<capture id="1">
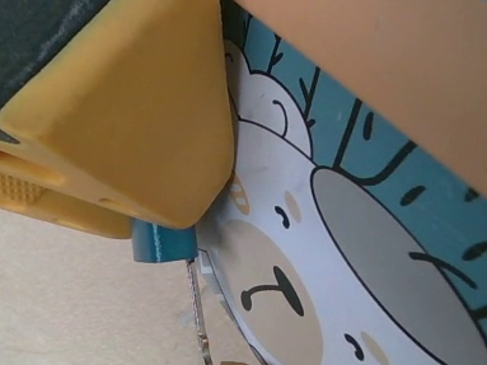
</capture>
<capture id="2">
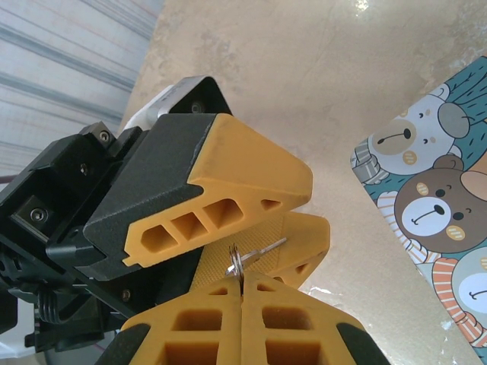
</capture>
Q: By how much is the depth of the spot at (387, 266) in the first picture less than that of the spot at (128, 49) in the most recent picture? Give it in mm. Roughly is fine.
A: 548 mm
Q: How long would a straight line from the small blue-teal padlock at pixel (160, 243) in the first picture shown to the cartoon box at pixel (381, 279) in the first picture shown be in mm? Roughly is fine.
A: approx. 36 mm
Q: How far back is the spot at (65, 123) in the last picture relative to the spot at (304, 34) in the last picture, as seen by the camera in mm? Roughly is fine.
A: approx. 242 mm
